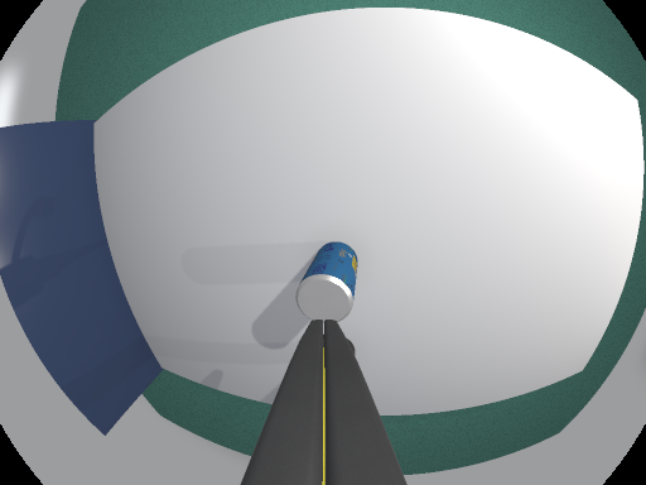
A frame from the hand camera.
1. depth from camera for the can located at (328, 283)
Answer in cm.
Approximately 24.0 centimetres
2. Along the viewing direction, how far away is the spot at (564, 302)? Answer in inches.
Approximately 11.7 inches
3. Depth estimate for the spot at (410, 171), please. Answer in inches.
Approximately 11.8 inches
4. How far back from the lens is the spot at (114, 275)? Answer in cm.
Approximately 50.2 centimetres
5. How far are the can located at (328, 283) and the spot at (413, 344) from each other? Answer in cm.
Approximately 27.0 centimetres
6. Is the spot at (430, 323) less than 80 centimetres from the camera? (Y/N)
Y
